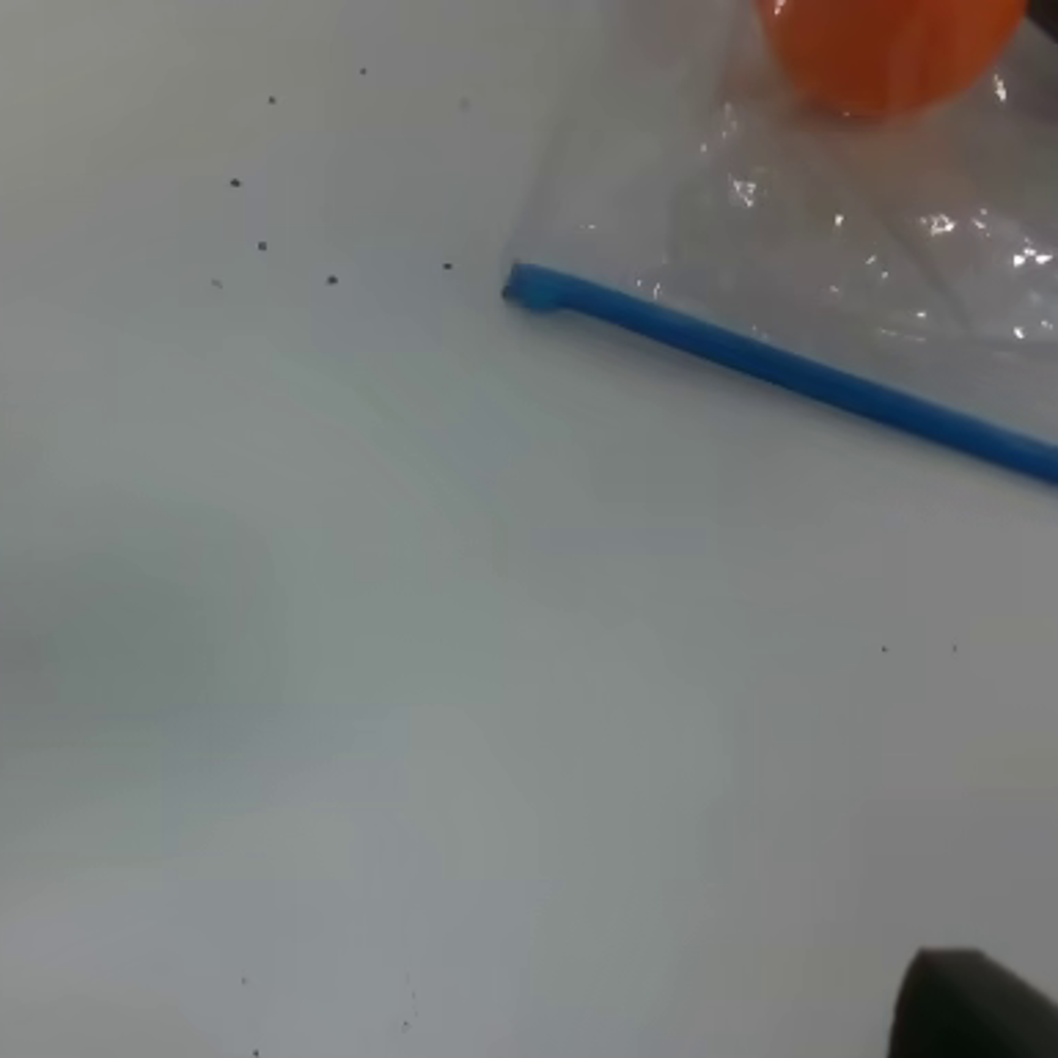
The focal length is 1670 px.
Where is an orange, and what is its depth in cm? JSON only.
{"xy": [869, 56], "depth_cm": 37.6}
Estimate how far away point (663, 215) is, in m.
0.381
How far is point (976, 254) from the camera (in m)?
0.396
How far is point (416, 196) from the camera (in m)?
0.371
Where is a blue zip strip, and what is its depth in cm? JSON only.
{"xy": [539, 289], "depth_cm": 37.0}
